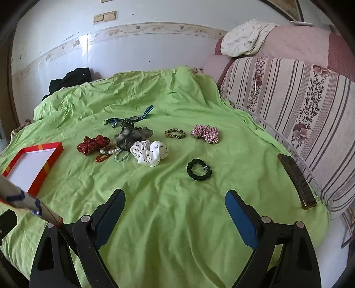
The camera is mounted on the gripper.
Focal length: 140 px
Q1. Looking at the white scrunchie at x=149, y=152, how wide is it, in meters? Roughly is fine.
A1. Close to 0.06 meters.

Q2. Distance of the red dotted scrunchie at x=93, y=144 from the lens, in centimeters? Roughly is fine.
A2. 33 centimeters.

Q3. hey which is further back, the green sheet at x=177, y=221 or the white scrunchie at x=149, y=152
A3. the white scrunchie

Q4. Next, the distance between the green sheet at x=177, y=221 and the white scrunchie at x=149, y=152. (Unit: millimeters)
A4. Somewhere around 157 millimeters.

